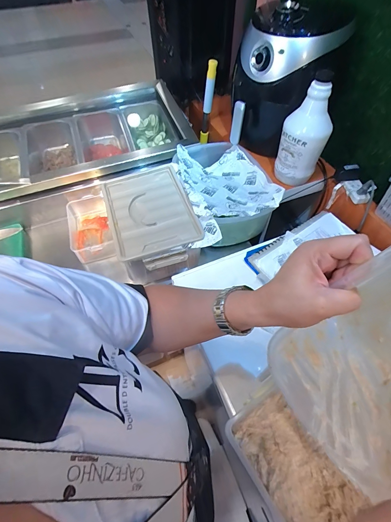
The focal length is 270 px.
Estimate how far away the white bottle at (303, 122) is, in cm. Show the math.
Endpoints: (331, 73), (281, 183)
Actual size ≈ 33.3 cm
Apparent size = √((331 − 281)² + (183 − 73)²) = 121 px
Depth = focal length × actual size ÷ apparent size = 270 × 33.3 ÷ 121 = 74.3 cm
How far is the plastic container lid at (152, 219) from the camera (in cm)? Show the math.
Endpoints: (109, 224), (190, 203)
Actual size ≈ 23.3 cm
Apparent size = √((190 − 109)² + (224 − 203)²) = 84 px
Depth = focal length × actual size ÷ apparent size = 270 × 23.3 ÷ 84 = 74.9 cm
